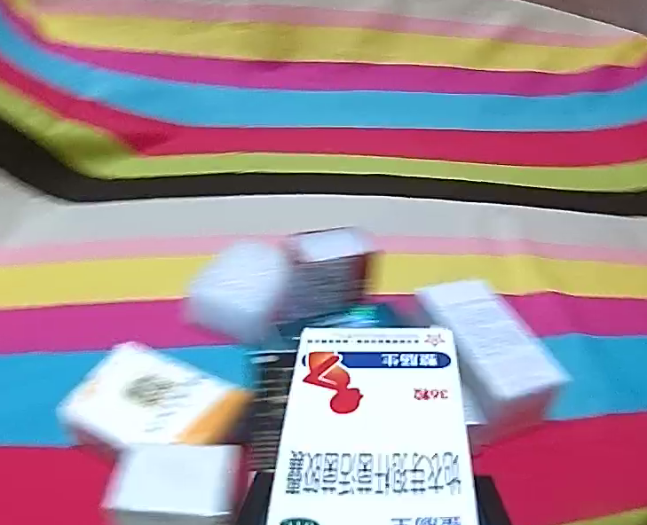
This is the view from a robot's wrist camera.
[request] Which of the two, the surface at (393, 11) or the surface at (544, 398), is further from the camera? Reply in plain English.
[reply] Of the surface at (393, 11) and the surface at (544, 398), the one with the larger depth is the surface at (393, 11).
[request] When you look at this picture and think about how far things are from the camera, which would you say is nearer, the striped cloth at (314, 85) or the white box at (372, 474)? Reply in plain English.
[reply] From the camera's viewpoint, the closer of the striped cloth at (314, 85) and the white box at (372, 474) is the white box.
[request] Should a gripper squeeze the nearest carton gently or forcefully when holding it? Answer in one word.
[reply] Gently
[request] What depth does the camera see the surface at (114, 226) at? Reply in plain English.
[reply] The surface at (114, 226) sits 37.8 centimeters from the camera.
[request] Estimate the camera's range to the surface at (364, 416). Reply in plain English.
[reply] Relative to the camera, the surface at (364, 416) sits at a depth of 11.6 centimeters.
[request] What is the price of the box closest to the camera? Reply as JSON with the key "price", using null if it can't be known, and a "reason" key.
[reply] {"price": null, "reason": "The photo doesn't show what the box costs."}
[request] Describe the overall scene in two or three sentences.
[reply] Several small boxes are clustered together on a cloth with colourful stripes. The nearest one is mostly white with printed characters and a red and orange picture, and it appears upside down. The boxes behind it are blurry.
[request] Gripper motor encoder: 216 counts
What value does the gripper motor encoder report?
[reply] 216 counts
